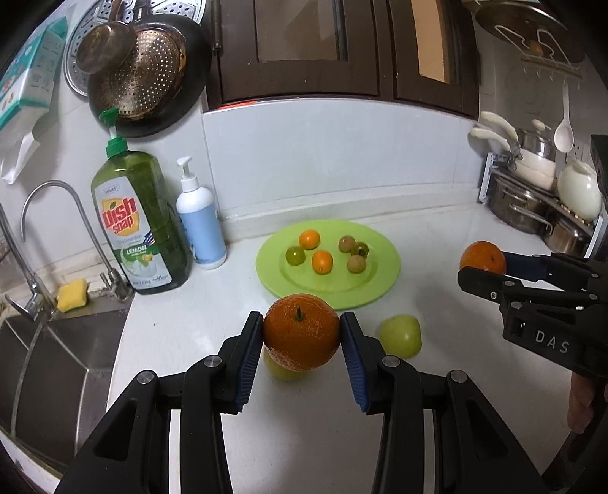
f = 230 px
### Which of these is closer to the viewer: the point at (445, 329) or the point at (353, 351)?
point at (353, 351)

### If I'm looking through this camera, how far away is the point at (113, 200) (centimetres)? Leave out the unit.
22.6

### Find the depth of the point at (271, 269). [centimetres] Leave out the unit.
34.0

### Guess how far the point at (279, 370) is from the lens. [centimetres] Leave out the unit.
19.6

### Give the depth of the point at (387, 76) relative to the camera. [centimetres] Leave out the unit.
38.3

